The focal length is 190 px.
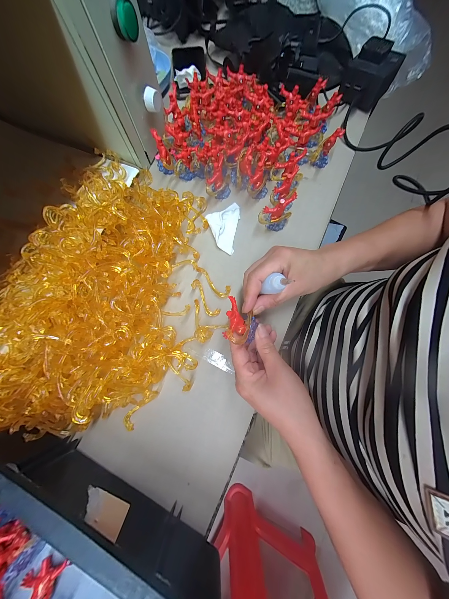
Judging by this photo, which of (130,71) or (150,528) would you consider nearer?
(150,528)

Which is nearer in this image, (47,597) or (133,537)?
(133,537)

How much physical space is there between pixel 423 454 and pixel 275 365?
0.118m

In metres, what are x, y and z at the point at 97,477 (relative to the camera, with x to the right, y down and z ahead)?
(-0.143, 0.201, 0.216)

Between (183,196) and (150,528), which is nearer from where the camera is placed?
(150,528)

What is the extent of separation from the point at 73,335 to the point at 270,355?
226mm

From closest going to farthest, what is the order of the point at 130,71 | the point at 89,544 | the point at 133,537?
1. the point at 89,544
2. the point at 133,537
3. the point at 130,71

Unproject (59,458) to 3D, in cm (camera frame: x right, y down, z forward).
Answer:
(-18.3, 17.7, 21.2)

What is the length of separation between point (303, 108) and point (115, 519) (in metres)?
0.596

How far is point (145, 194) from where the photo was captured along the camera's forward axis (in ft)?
1.032

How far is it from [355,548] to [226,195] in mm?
445

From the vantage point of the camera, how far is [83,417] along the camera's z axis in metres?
0.206

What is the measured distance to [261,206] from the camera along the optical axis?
32.5cm

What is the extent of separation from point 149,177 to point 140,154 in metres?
0.032

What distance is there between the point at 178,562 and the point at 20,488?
0.146 m

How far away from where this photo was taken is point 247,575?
57.0 centimetres

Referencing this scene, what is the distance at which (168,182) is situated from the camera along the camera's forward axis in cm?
34.0

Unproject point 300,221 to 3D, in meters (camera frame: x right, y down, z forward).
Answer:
(0.125, -0.127, 0.313)

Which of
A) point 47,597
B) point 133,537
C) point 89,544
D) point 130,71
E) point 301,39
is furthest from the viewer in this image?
point 301,39

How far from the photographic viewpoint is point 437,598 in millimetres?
153

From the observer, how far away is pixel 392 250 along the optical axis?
256mm

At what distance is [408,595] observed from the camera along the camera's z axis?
0.160 meters

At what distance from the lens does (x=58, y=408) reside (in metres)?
0.221
